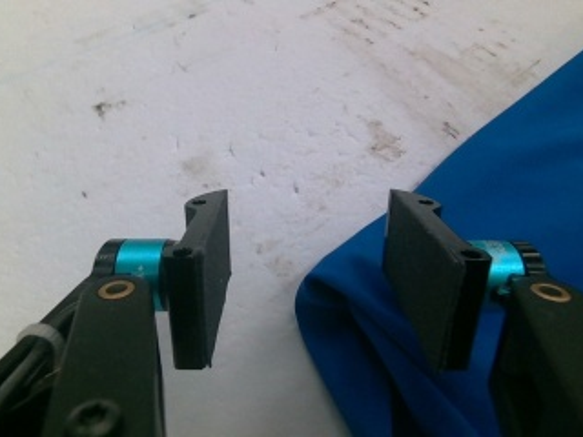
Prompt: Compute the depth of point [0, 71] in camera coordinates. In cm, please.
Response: 16.7 cm

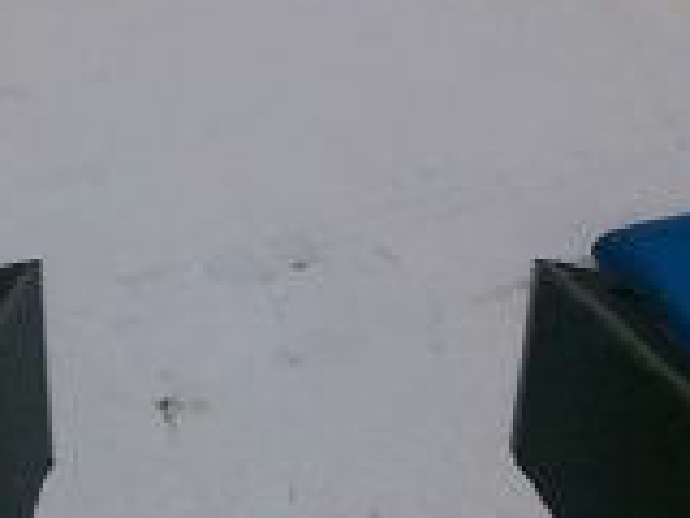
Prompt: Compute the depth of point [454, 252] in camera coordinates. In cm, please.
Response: 32.1 cm

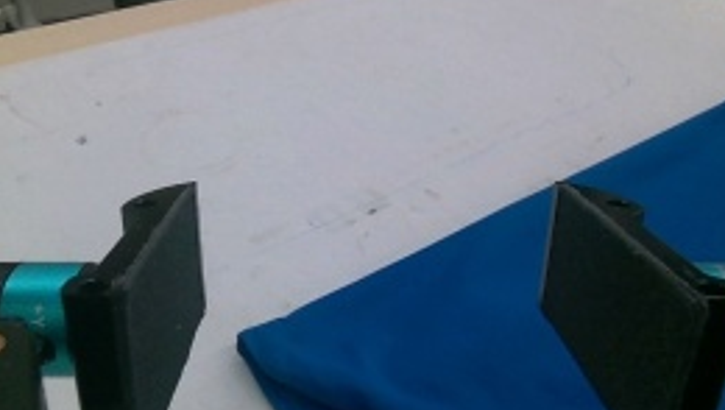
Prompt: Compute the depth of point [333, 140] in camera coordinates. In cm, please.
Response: 31.6 cm

